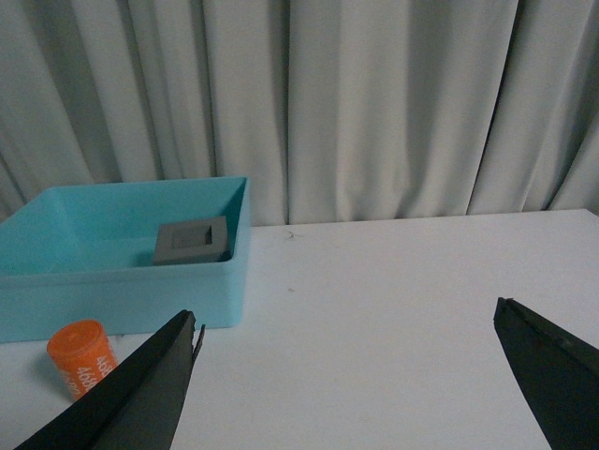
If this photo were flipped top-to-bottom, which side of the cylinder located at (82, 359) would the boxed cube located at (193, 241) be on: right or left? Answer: right
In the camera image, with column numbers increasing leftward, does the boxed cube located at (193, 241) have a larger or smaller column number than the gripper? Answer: larger
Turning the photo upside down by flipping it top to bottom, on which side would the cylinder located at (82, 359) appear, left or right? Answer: left
